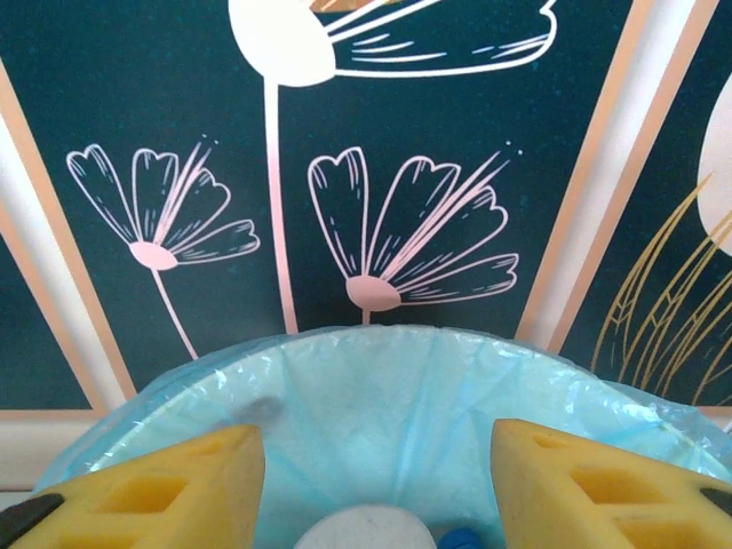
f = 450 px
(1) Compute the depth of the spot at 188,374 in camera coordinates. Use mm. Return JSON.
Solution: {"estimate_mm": 189}
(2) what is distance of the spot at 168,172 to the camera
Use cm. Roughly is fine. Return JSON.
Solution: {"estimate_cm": 26}
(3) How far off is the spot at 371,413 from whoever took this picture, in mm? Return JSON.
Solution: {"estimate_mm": 239}
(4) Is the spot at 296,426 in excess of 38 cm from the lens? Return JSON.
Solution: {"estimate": false}
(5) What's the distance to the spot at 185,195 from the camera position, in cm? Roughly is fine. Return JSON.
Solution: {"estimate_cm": 27}
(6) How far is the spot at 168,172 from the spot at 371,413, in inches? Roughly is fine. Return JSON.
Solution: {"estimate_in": 7}
